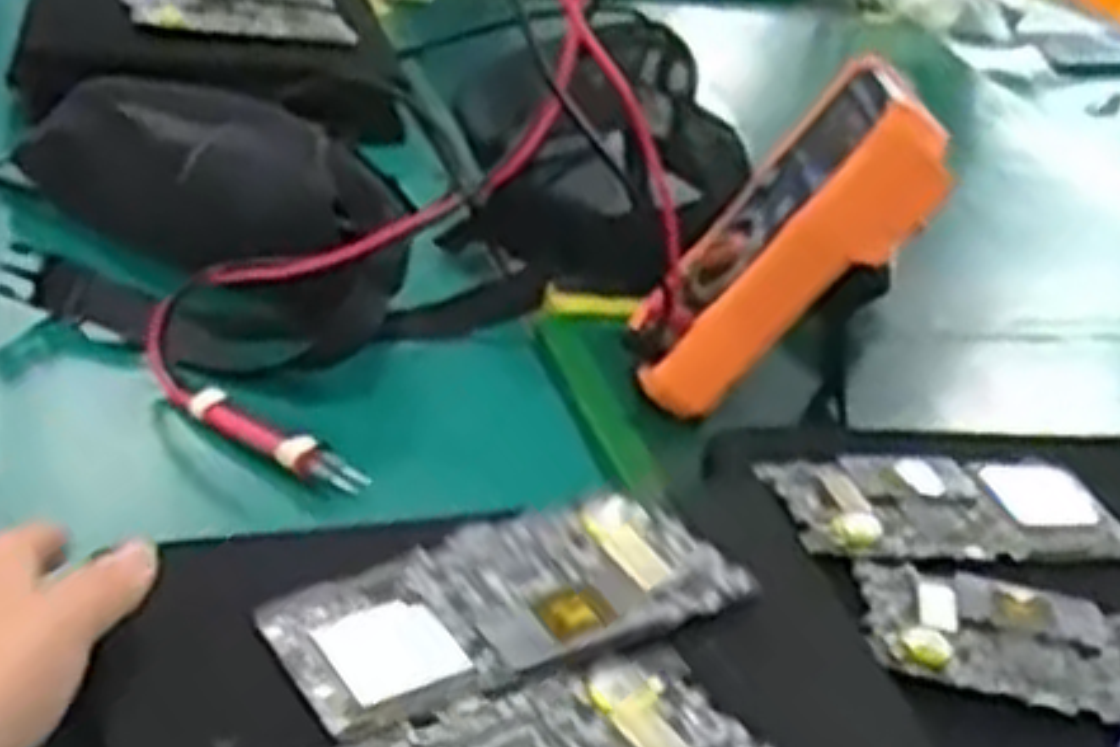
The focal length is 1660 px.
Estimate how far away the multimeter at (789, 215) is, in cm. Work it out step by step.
Opposite edges: (921, 97), (652, 406)
Real size ≈ 19.4 cm
Apparent size = √((921 - 652)² + (406 - 97)²) = 410 px
Depth = focal length × real size / apparent size = 1660 × 19.4 / 410 = 78.5 cm
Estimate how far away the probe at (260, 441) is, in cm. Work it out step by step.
Opposite edges: (188, 393), (364, 490)
Real size ≈ 9.6 cm
Apparent size = √((364 - 188)² + (490 - 393)²) = 201 px
Depth = focal length × real size / apparent size = 1660 × 9.6 / 201 = 79.3 cm
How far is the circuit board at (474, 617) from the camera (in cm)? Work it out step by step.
Opposite edges: (288, 680), (699, 537)
Real size ≈ 14.6 cm
Apparent size = √((699 - 288)² + (680 - 537)²) = 435 px
Depth = focal length × real size / apparent size = 1660 × 14.6 / 435 = 55.7 cm
